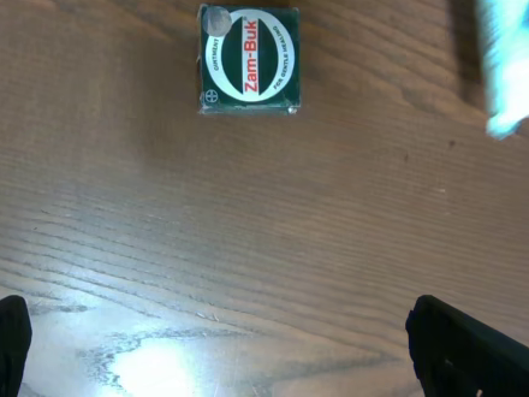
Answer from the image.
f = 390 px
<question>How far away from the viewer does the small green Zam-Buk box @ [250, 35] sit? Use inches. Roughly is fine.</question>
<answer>9 inches</answer>
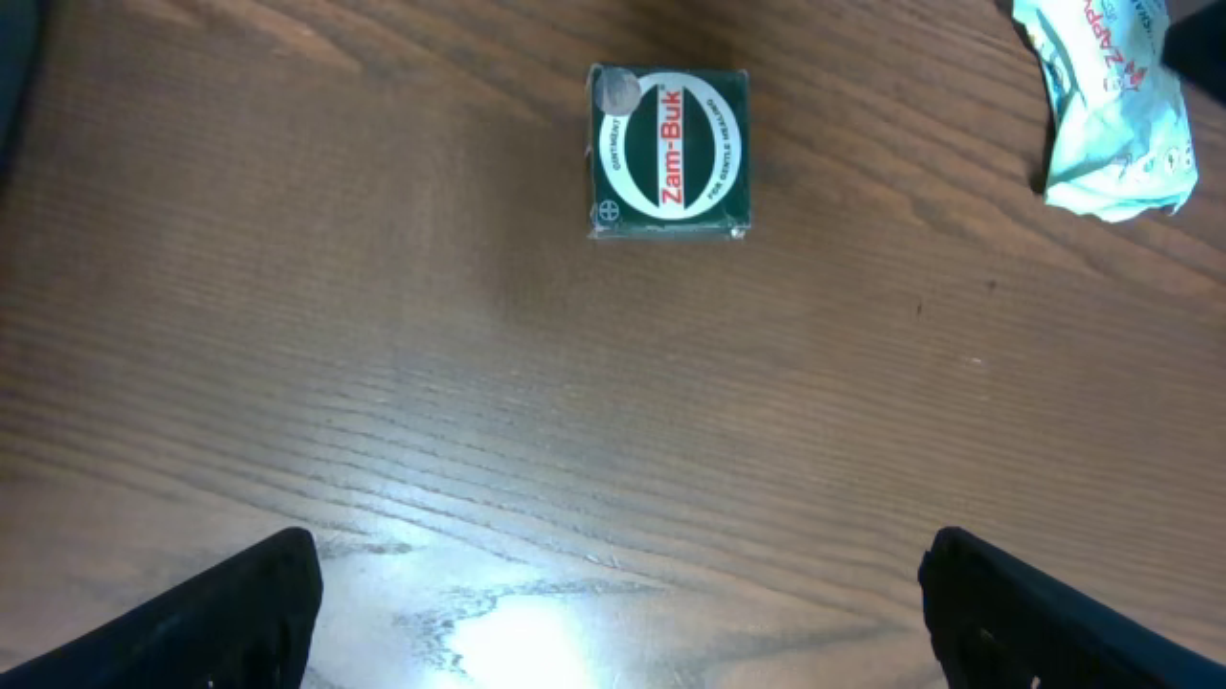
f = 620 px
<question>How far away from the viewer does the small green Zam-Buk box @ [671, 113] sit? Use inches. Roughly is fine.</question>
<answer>9 inches</answer>
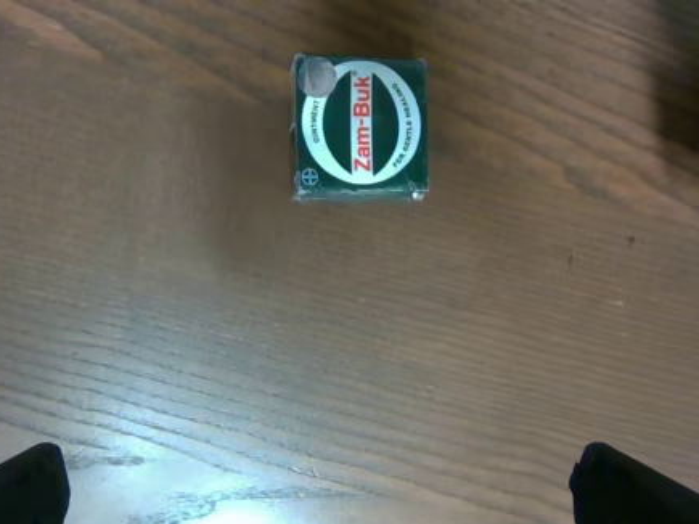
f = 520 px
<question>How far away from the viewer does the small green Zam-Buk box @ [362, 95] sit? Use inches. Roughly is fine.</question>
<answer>9 inches</answer>
